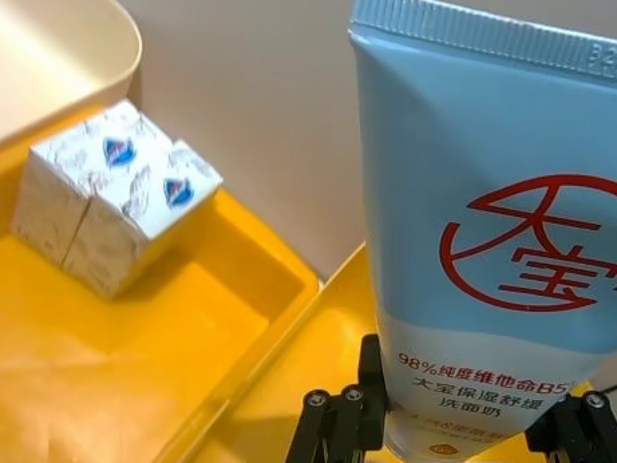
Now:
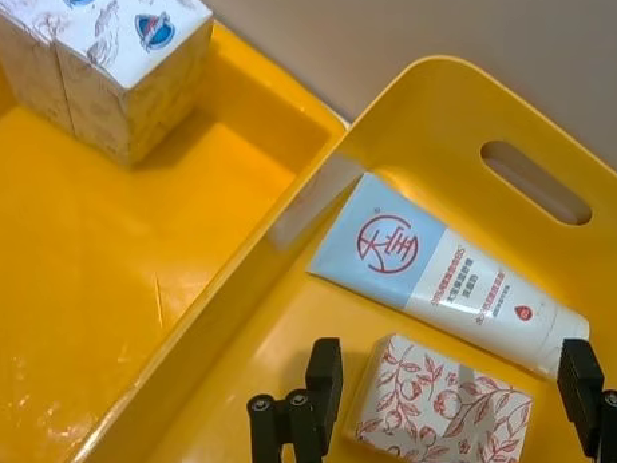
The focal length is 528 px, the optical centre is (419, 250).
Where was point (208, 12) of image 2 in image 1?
[219, 179]
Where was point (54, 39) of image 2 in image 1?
[94, 193]
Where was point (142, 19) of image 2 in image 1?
[169, 182]
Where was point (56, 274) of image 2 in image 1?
[22, 401]
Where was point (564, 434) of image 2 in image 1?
out of view
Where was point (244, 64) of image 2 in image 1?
[236, 219]
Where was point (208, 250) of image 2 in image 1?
[175, 380]
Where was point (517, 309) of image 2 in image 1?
hidden
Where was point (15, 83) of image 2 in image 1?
[20, 219]
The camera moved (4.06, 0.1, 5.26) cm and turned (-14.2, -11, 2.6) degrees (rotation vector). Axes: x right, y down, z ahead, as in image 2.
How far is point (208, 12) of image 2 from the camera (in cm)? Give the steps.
In image 1: (219, 179)
Lens distortion: small
Corrected for the turn = (219, 179) rotated by (14.2, 11, -2.6) degrees = (314, 53)
Shift in x = 314 - 208 = 106 px
Pixels from centre = 314 - 419 = -105 px
Depth = (focal length * move right - pixels from centre * move ahead) / shift = (528 * 4.06 - (-105) * 5.26) / 106 = (2143.68 - (-552.3)) / 106 = 2695.98 / 106 = 25.4 cm
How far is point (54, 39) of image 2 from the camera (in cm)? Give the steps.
In image 1: (94, 193)
Lens distortion: small
Corrected for the turn = (94, 193) rotated by (14.2, 11, -2.6) degrees = (203, 78)
Shift in x = 203 - 54 = 149 px
Pixels from centre = 203 - 419 = -216 px
Depth = (focal length * move right - pixels from centre * move ahead) / shift = (528 * 4.06 - (-216) * 5.26) / 149 = (2143.68 - (-1136.16)) / 149 = 3279.84 / 149 = 22.0 cm
